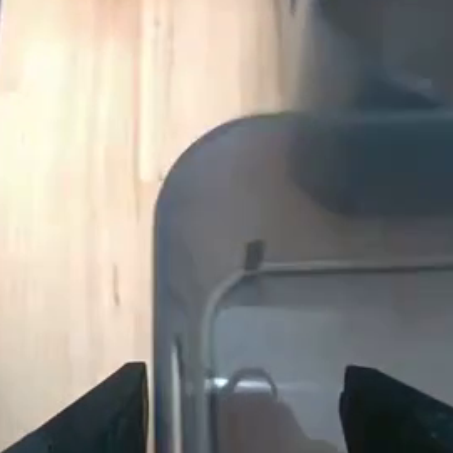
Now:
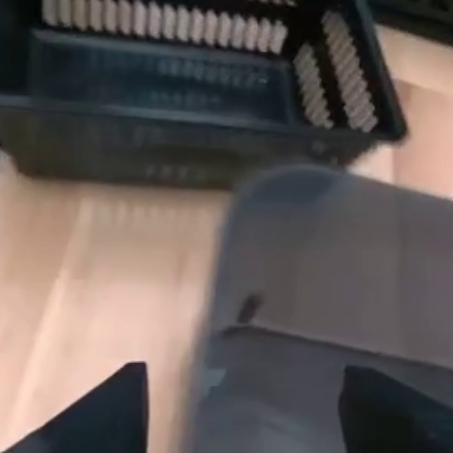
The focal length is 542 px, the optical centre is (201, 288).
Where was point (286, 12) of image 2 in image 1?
out of view
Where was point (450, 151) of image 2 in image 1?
out of view
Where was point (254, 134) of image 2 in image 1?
out of view
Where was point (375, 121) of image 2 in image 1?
out of view
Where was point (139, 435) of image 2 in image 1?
on the gripper
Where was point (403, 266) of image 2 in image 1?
out of view
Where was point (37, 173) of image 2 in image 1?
out of view
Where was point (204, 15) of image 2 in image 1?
out of view
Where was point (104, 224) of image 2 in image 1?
out of view
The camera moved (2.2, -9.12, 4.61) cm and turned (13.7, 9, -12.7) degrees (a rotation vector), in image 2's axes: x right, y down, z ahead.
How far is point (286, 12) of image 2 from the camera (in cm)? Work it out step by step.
Same point in image 1: out of view, so can't triangulate
Depth by eye ≈ 25.5 cm
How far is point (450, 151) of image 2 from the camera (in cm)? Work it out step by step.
Same point in image 1: out of view, so can't triangulate
Depth by eye ≈ 27.7 cm
